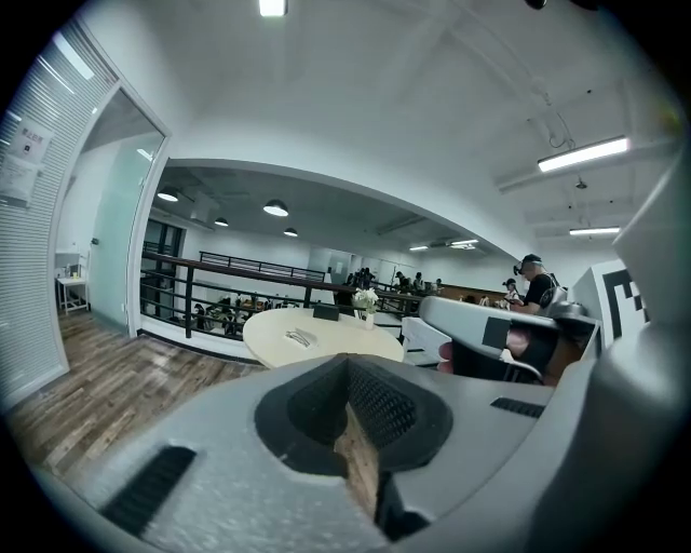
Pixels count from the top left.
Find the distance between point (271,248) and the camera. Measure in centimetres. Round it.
The depth is 643 centimetres.

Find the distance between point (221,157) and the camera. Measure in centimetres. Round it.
The depth is 127 centimetres.

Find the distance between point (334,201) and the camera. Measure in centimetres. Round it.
The depth is 515 centimetres.

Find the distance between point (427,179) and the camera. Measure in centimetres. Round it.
The depth is 189 centimetres.

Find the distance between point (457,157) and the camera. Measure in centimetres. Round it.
The depth is 197 centimetres.

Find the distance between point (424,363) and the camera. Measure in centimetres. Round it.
The depth is 189 centimetres.

